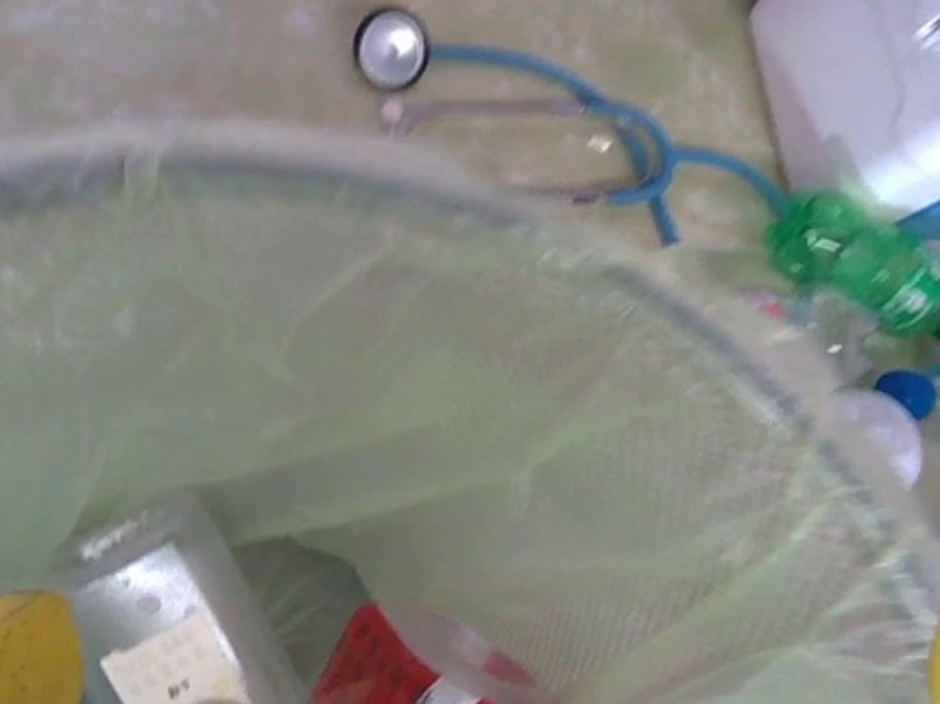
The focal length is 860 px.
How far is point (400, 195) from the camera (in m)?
0.14
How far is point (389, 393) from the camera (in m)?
0.20
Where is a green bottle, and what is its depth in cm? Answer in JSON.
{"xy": [829, 245], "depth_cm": 50.6}
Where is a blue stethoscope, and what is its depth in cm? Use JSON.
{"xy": [393, 49], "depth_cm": 47.9}
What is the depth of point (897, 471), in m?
0.16
